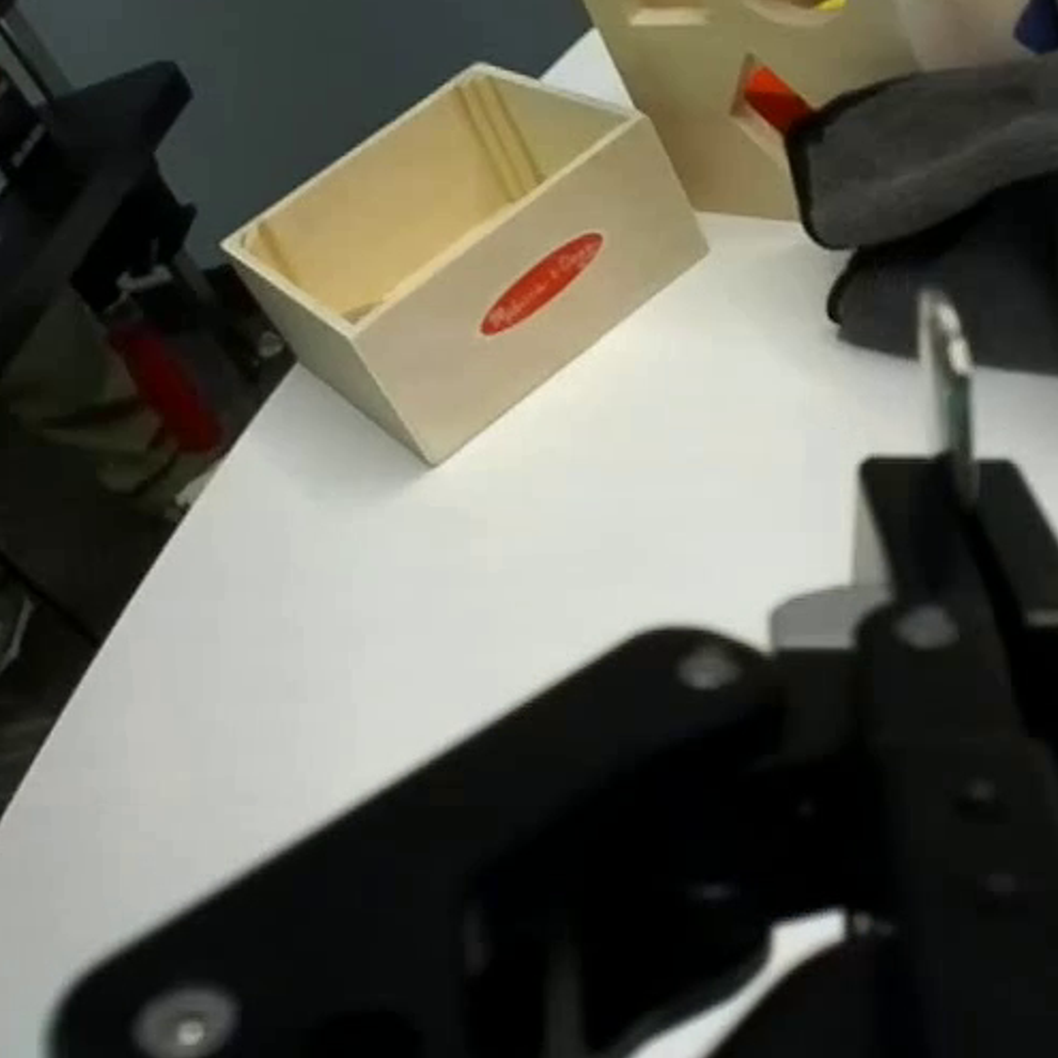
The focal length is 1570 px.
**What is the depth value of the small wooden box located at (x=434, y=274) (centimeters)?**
52.9 centimetres

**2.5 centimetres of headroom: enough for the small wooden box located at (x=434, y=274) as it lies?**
No

